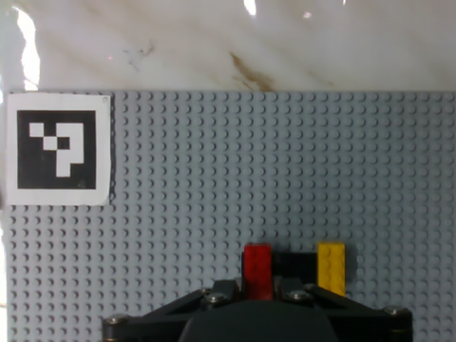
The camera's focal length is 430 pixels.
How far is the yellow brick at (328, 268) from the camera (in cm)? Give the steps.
Actual span: about 1.7 cm
Edges: (317, 268), (345, 268)
Apparent span = 345 - 317 = 28 px
Distance from the camera = focal length * actual span / apparent span = 430 * 1.7 / 28 = 26.1 cm
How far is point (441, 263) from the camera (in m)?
0.275
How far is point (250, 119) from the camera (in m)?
0.274
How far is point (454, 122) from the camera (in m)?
0.275
